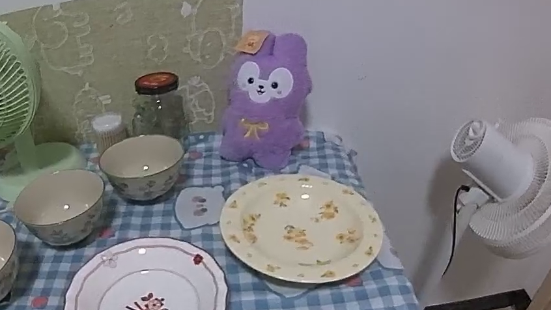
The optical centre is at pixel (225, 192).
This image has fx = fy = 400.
Question: Identify the white fan and give its position relative to the camera as x, y, z in millimeters, using the axes x forward, y left, z up.
Answer: [586, -555, 63]

Question: What are the camera-frame x, y, z coordinates of the purple plush toy, in millimeters? The axes are x forward, y left, z up.
Answer: [610, -69, 193]

